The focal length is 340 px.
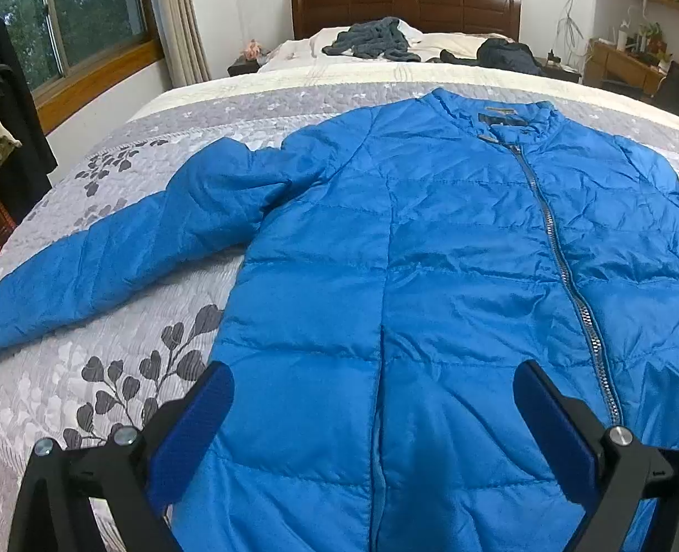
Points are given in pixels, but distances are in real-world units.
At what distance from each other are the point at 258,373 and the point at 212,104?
1.702ft

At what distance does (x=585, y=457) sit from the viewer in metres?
0.055

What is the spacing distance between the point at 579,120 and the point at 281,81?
0.515 meters

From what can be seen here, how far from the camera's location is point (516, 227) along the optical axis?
230 millimetres

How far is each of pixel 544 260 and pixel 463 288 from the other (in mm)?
70

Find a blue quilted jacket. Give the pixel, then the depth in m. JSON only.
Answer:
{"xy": [428, 262], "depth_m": 0.214}

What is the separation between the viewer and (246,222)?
243 millimetres

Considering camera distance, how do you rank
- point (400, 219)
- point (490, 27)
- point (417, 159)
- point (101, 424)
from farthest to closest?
point (490, 27) → point (417, 159) → point (400, 219) → point (101, 424)

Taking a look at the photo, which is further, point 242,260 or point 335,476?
point 242,260

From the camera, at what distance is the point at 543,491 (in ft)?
0.369

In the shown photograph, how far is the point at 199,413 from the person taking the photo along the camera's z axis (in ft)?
0.287

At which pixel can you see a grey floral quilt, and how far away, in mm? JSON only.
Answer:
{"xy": [95, 384], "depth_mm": 188}

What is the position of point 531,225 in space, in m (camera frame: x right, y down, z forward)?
(0.147, -0.039, 0.230)

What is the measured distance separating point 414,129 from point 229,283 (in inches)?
9.97

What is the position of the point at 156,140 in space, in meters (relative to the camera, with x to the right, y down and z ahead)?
(-0.283, -0.201, 0.435)

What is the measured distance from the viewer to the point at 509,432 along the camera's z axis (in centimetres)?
13.5

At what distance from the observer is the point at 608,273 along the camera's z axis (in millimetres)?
187

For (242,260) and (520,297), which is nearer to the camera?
(520,297)

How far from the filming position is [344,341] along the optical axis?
18.1 centimetres
